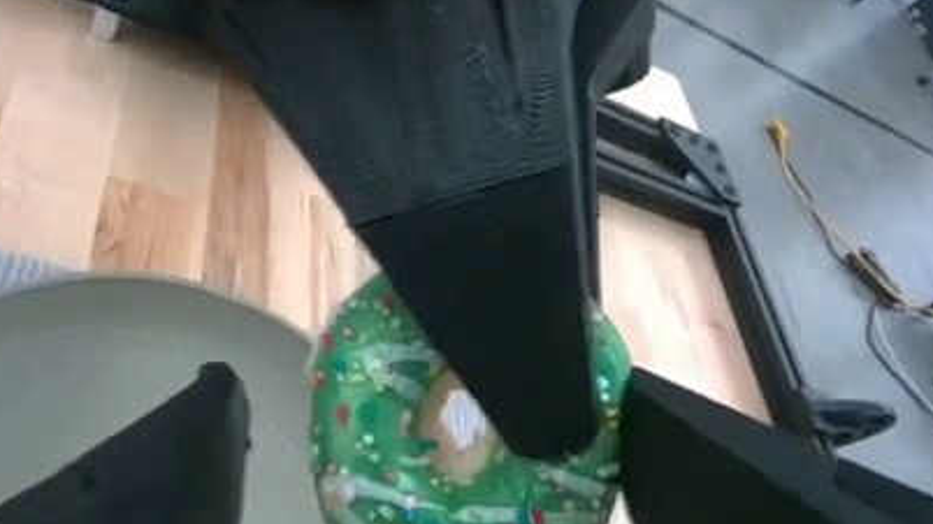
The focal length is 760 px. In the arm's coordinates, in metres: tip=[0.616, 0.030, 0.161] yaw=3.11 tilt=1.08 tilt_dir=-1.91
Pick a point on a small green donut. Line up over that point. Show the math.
Small green donut: pixel (460, 522)
Going straight down, the gripper lands at: (431, 391)
Offset right in the image ≈ 0.004 m
Offset up in the image ≈ -0.018 m
Image right, in the arm's axes = (cos(yaw), sin(yaw)) = (cos(3.11), sin(3.11)) = (-1.000, 0.032)
Image up, in the arm's axes = (-sin(yaw), cos(yaw)) = (-0.032, -1.000)
Move = offset right × image right + offset up × image up = 0.004 × (-1.000, 0.032) + (-0.018) × (-0.032, -1.000) = (-0.003, 0.018) m
Target = tip + move = (0.616, 0.030) + (-0.003, 0.018) = (0.613, 0.048) m
Length of the move = √((-0.003)² + 0.018²) = 0.018 m
Already lined up (within 0.02 m)? 0.018 < 0.02, so yes
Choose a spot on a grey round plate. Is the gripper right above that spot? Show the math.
Grey round plate: pixel (38, 372)
Going straight down, the gripper lands at: (431, 391)
Offset right in the image ≈ -0.040 m
Offset up in the image ≈ 0.064 m
Image right, in the arm's axes = (cos(yaw), sin(yaw)) = (cos(3.11), sin(3.11)) = (-1.000, 0.032)
Image up, in the arm's axes = (-sin(yaw), cos(yaw)) = (-0.032, -1.000)
Move = offset right × image right + offset up × image up = -0.040 × (-1.000, 0.032) + 0.064 × (-0.032, -1.000) = (0.038, -0.065) m
Target = tip + move = (0.616, 0.030) + (0.038, -0.065) = (0.654, -0.035) m
Length of the move = √(0.038² + (-0.065)²) = 0.075 m
Lined up (within 0.02 m)? 0.075 ≥ 0.02, so no
